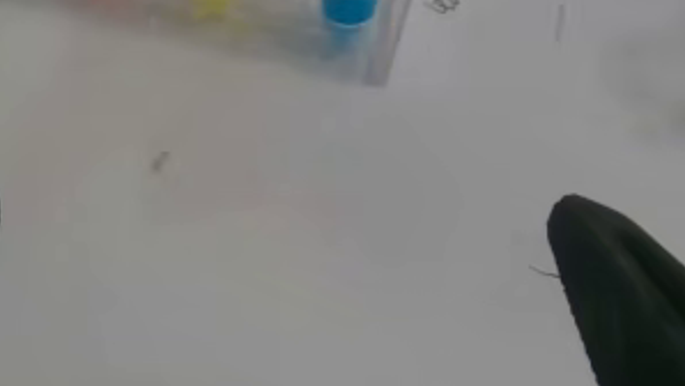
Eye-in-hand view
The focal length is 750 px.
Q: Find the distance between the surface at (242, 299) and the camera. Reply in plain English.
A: Close to 35 centimeters.
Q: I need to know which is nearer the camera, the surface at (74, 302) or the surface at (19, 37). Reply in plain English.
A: The surface at (74, 302) is closer.
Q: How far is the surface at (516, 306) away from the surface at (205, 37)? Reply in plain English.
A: It's about 22 centimeters.
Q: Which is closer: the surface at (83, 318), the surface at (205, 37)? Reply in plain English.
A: The surface at (83, 318), I think.
